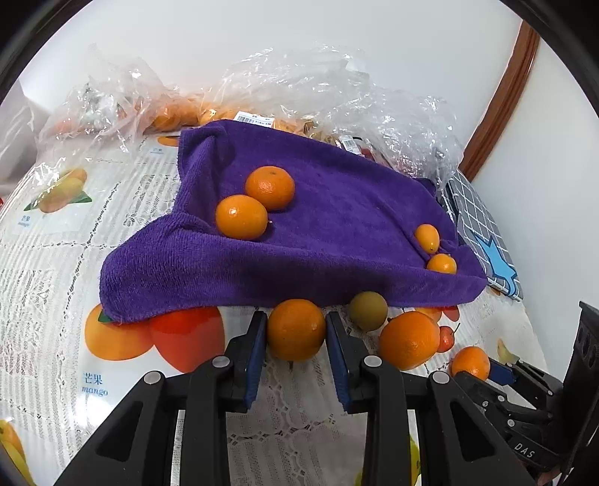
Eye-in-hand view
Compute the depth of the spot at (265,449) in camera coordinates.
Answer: From the viewpoint of this photo, the spot at (265,449) is 8.4 centimeters away.
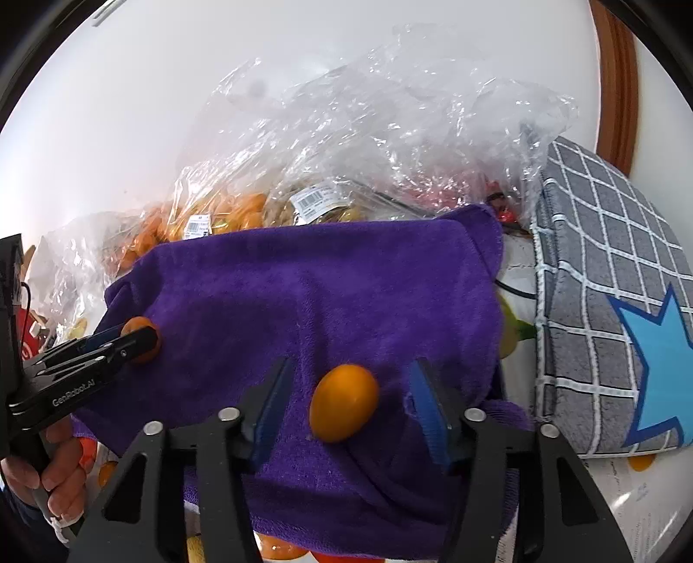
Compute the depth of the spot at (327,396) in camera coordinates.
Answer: From the viewpoint of this photo, the spot at (327,396) is 12.0 centimeters away.
